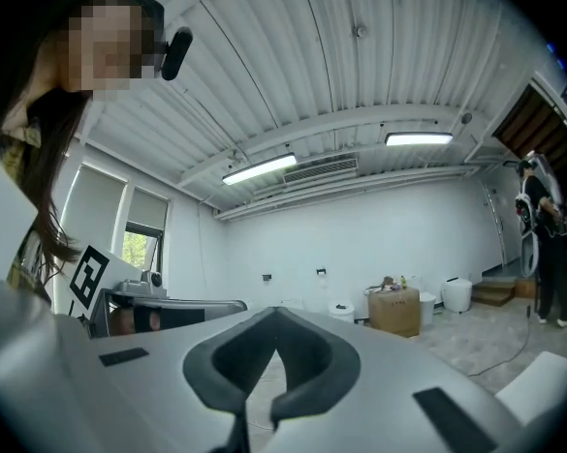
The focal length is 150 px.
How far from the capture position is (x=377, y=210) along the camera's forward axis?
8.315 ft

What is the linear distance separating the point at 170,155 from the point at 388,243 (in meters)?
3.863

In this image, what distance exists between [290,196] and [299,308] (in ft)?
6.490

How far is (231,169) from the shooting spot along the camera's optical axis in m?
2.321

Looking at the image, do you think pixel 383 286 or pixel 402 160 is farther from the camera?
pixel 402 160

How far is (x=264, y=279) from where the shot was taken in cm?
289.9

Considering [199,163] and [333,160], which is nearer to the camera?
[199,163]

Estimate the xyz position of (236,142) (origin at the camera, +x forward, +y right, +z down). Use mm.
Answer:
(1841, -648, -1172)

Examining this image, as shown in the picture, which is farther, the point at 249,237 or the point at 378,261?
the point at 249,237

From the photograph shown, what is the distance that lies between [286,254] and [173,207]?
232.1 cm

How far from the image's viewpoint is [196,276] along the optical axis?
240.3 centimetres

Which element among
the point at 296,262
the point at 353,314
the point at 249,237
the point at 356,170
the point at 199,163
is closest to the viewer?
the point at 353,314

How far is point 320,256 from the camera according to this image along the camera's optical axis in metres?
2.678

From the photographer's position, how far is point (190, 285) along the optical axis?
7.348 feet

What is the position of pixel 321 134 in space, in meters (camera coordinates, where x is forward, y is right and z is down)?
(1.857, 0.531, -1.300)

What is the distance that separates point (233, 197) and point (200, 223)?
0.921 metres

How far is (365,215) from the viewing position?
2.587 metres

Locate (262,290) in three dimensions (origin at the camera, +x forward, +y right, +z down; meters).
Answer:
(2.856, -0.442, 1.343)

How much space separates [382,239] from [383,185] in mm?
1047

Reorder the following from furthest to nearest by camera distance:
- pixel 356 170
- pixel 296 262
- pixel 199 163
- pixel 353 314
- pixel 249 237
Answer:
pixel 249 237
pixel 296 262
pixel 356 170
pixel 199 163
pixel 353 314

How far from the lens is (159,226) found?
6.899 feet

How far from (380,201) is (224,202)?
3.378m

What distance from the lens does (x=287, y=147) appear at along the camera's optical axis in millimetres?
2028
